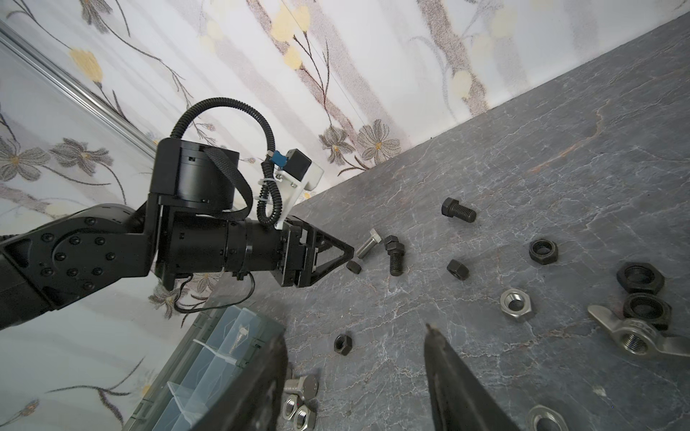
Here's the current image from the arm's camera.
Query: If the gripper moved right, as seen from its wrist camera, would that carry it toward the black nut at <638, 276>?
Result: yes
Query: For the slowest grab of the black nut at <638, 276>, should the gripper parked at the left or right edge of the picture be used?
Result: left
Query: If a depth cutoff kept only the closer of the black nut at <638, 276> and the black hex-head bolt at <451, 208>, would the black nut at <638, 276> be cut out?
Result: no
Query: During a right-to-left gripper sweep in the camera's view, is the black hex-head bolt at <451, 208> reached after or before the gripper's present spot?
Result: before
Query: If the gripper was sweeping rightward in the camera view to line up with the black hex-head bolt at <451, 208> and stopped now, which describes its error, overshot or stopped short?
Result: stopped short
